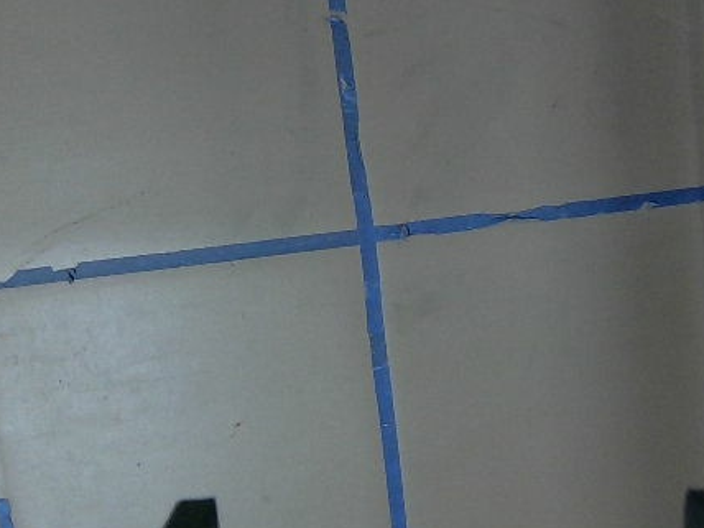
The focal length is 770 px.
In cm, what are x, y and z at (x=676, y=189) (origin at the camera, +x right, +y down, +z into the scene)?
(20.4, -4.6, 46.9)

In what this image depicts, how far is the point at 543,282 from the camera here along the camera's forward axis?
1.568ft

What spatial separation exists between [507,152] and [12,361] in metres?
0.33

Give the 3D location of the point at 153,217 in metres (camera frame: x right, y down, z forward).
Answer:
(-0.119, -0.028, 0.466)

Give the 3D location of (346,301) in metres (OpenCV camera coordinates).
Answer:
(-0.003, 0.023, 0.478)

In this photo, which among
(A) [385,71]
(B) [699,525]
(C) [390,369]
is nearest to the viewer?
(B) [699,525]

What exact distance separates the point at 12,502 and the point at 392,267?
11.05 inches

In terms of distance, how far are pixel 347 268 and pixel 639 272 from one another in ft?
0.61

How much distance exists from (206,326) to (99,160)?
0.12 meters

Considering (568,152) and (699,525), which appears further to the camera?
(568,152)

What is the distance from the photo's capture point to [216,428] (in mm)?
490

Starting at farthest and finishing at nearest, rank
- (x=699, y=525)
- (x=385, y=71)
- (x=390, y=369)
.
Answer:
1. (x=390, y=369)
2. (x=385, y=71)
3. (x=699, y=525)

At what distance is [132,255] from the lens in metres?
0.47

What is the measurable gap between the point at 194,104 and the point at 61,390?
0.638ft

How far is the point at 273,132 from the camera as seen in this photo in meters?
0.46

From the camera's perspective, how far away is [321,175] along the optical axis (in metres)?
0.46

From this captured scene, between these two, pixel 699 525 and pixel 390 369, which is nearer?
pixel 699 525

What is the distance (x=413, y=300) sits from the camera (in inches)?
18.84

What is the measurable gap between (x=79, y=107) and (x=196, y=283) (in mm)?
124

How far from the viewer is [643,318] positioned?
483 millimetres

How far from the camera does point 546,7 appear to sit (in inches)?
17.64

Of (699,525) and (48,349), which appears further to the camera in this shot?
(48,349)

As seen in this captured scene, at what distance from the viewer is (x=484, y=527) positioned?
506mm
